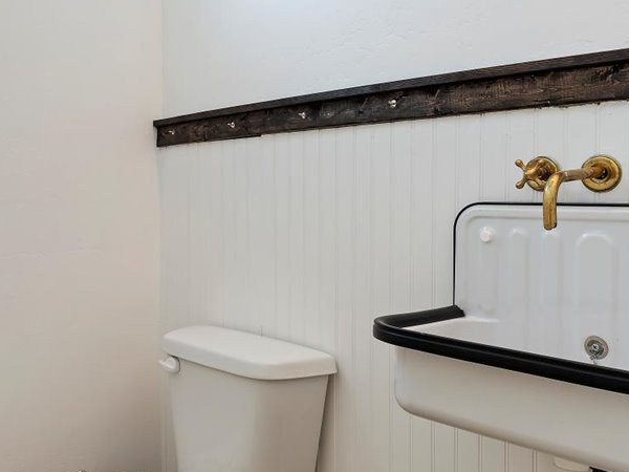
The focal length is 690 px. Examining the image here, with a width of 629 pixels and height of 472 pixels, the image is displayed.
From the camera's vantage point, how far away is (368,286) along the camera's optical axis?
1.56 m

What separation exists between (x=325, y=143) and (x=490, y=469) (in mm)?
755

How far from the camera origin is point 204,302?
6.40ft

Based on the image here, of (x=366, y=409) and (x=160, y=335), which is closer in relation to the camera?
(x=366, y=409)

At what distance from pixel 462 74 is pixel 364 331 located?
586 mm

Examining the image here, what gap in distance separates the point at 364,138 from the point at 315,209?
0.21m

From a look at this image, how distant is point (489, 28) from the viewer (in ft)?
4.48

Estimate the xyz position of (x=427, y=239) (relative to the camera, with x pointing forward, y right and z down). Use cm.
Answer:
(145, 22, 0)

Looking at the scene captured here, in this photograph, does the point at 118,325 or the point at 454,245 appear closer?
the point at 454,245

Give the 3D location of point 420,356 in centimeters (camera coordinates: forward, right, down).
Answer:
(115, 16, 19)

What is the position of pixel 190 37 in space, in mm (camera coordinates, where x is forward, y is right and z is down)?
(1982, -369, -592)

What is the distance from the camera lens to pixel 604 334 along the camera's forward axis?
1.23 meters

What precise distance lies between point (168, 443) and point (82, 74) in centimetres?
114

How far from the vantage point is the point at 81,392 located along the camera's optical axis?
1923 mm

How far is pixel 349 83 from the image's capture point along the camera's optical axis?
1.58 meters

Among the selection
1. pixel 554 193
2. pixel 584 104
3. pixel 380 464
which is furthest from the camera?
pixel 380 464

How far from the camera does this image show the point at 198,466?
1.67m

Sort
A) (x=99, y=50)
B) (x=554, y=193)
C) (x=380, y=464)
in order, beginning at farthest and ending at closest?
(x=99, y=50) → (x=380, y=464) → (x=554, y=193)

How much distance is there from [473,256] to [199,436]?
786mm

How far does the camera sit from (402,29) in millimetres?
1491

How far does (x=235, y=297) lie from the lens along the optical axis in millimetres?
1858

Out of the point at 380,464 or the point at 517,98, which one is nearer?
the point at 517,98

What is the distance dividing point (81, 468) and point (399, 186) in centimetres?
123
